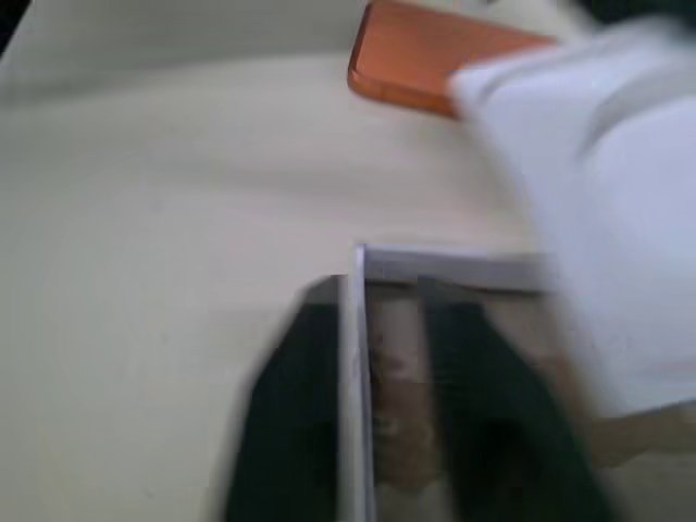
1. What's the distance to the spot at (x=382, y=58) from the camera position (centimeters)? Roughly is fine. Spell it out.
Twenty centimetres.
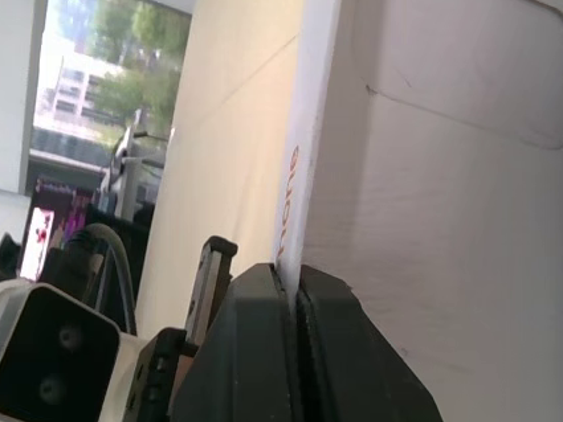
2. What's the distance to the spot at (x=167, y=392) from the camera position (centimeters)? Roughly is fine. Spell it out.
Seventeen centimetres.
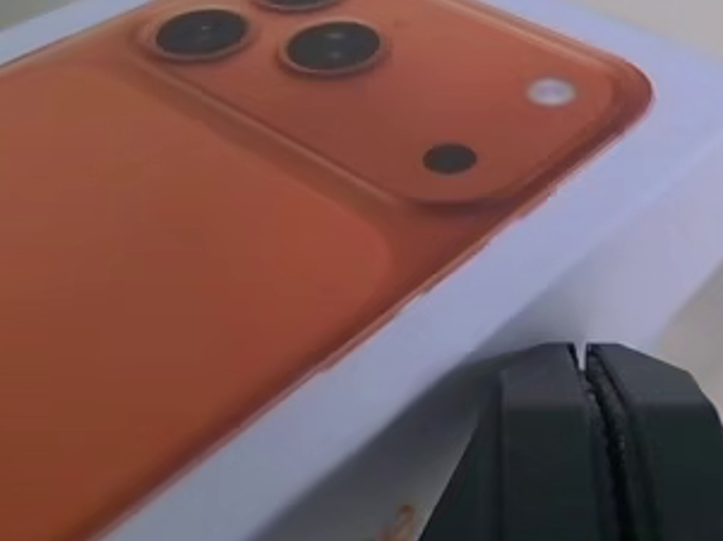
3. What's the distance to the spot at (x=54, y=537) from the camera position (centimeters)? Roughly is fine. Spell it out.
Eight centimetres.
